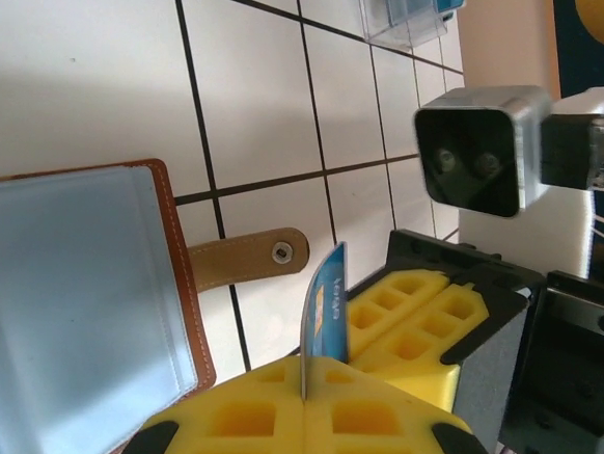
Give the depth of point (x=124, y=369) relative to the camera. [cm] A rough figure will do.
15 cm
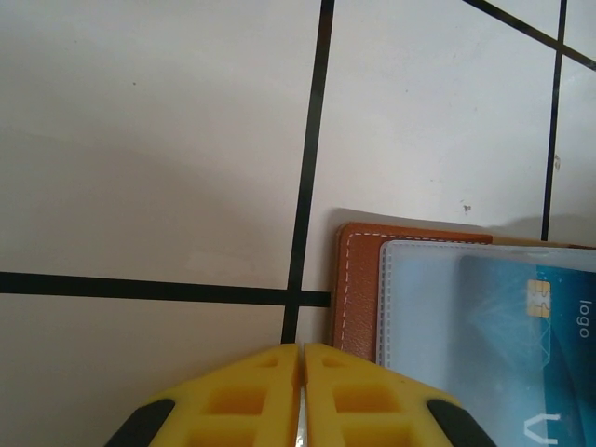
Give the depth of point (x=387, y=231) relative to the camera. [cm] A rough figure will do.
10 cm
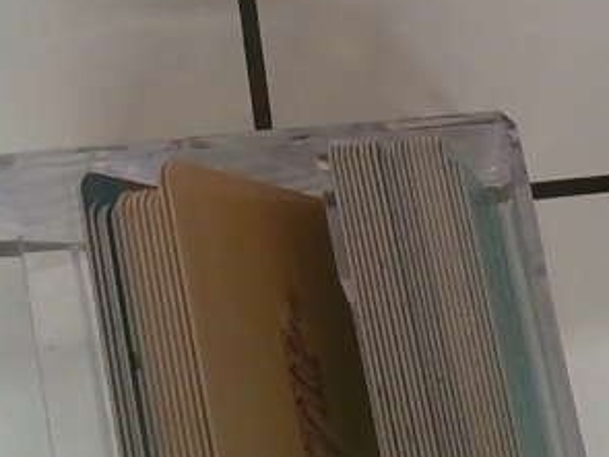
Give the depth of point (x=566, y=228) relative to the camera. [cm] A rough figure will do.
18 cm
